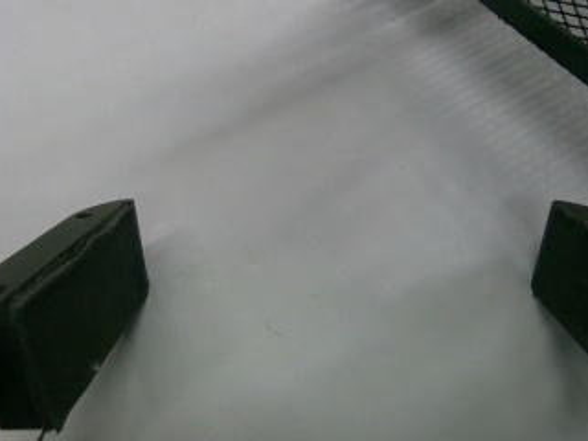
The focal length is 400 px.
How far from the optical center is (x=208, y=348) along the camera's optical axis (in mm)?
118

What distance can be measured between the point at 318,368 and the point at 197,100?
0.344 ft

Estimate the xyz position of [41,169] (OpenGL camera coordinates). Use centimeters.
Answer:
(-8.7, 1.7, -14.1)

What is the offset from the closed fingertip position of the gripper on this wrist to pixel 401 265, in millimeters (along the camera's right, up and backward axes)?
(18, -8, -14)

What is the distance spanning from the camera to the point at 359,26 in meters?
0.165

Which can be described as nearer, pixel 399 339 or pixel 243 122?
pixel 399 339

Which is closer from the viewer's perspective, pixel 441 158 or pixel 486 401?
pixel 486 401

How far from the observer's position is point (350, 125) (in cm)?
14.6

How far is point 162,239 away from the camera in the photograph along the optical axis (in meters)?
0.131

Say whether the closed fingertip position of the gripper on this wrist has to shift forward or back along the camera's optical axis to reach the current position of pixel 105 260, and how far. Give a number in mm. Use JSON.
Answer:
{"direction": "back", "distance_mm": 30}

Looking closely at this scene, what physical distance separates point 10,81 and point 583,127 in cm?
21.9

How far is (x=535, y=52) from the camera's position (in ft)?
0.521

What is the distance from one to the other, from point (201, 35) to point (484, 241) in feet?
0.443

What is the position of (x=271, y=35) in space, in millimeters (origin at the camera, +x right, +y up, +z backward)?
(-9, 76, -163)

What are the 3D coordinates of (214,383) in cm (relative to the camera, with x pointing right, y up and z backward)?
(-2.3, -4.6, -11.4)

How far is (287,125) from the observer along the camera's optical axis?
0.146 meters

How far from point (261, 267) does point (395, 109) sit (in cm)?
7.8

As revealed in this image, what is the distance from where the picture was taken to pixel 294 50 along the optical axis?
160 mm

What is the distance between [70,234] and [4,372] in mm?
26

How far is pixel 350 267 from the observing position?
4.96 inches

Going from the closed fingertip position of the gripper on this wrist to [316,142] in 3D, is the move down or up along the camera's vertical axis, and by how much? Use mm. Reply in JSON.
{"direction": "up", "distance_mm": 35}

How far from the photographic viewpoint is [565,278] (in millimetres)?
86

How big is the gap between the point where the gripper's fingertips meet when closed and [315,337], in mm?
30

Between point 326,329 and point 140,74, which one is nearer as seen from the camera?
point 326,329

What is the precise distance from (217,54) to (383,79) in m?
0.067
